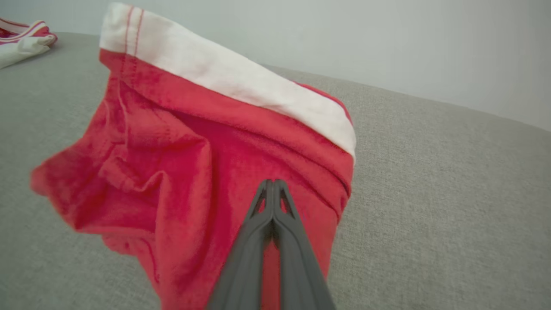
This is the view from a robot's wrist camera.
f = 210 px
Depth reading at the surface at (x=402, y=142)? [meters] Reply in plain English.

The distance from the camera to the surface at (x=402, y=142) is 0.207 metres.

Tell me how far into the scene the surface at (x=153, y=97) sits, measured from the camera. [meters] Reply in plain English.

The depth of the surface at (x=153, y=97) is 0.118 metres.

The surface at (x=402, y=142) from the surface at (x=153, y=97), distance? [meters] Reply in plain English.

The estimated distance from the surface at (x=153, y=97) to the surface at (x=402, y=142) is 0.212 metres.

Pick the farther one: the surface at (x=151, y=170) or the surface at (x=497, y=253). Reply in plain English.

In terms of distance to the camera, between the surface at (x=151, y=170) and the surface at (x=497, y=253) the larger belongs to the surface at (x=497, y=253).

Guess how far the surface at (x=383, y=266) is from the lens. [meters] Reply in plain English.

The distance between the lens and the surface at (x=383, y=266) is 0.131 metres.

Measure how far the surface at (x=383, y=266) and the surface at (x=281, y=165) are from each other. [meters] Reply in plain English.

As the crow flies, the surface at (x=383, y=266) to the surface at (x=281, y=165) is 0.090 metres.

